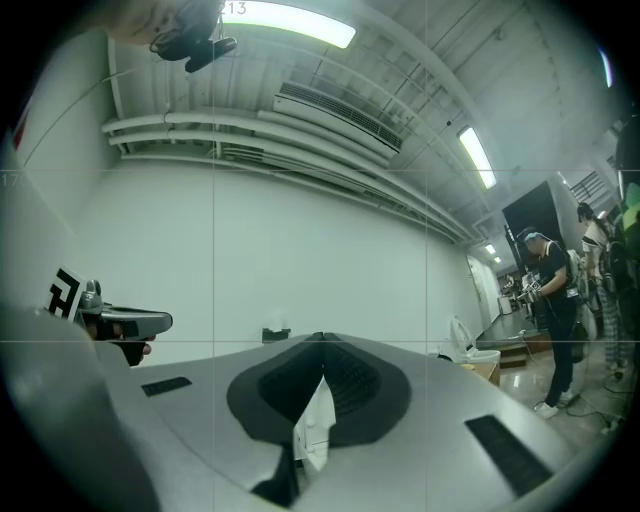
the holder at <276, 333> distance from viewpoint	0.97 m.
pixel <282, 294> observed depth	1.12 m.
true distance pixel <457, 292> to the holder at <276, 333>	3.19 m.
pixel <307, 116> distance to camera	1.14 m.
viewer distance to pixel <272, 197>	1.46 m.
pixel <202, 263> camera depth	0.97 m.
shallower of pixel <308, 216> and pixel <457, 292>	Pixel <308, 216>.
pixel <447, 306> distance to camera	1.95 m.
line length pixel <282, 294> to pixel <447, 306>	2.53 m.
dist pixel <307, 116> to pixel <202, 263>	1.60 m.
